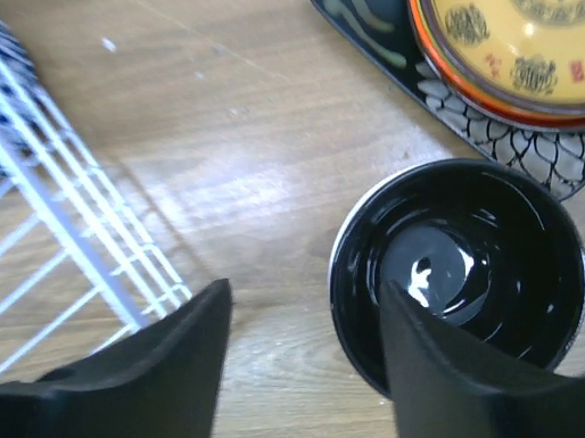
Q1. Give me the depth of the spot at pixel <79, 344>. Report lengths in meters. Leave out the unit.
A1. 0.311

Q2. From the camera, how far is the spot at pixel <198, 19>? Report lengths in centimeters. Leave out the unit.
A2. 29.0

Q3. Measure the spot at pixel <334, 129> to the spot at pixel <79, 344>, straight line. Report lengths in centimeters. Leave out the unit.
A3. 22.5

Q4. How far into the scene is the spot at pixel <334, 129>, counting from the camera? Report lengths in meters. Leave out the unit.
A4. 0.275

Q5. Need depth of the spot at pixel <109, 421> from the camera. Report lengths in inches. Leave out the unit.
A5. 2.7

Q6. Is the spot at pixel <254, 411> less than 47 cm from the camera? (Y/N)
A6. Y.

